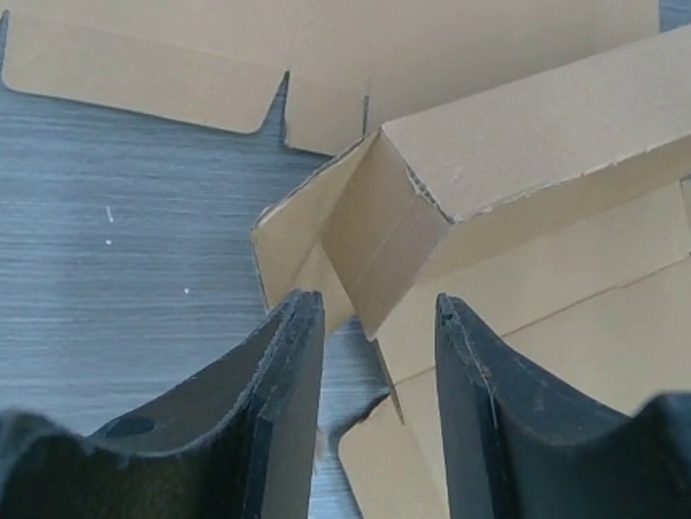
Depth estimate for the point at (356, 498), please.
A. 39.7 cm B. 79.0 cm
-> A
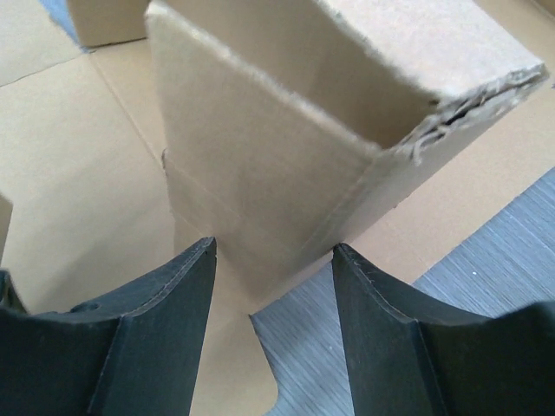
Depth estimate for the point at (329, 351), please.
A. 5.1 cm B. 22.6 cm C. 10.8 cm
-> B
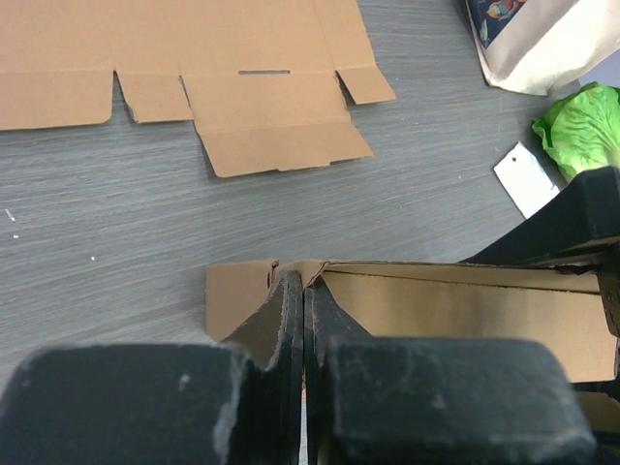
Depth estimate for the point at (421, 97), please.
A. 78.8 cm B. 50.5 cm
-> B
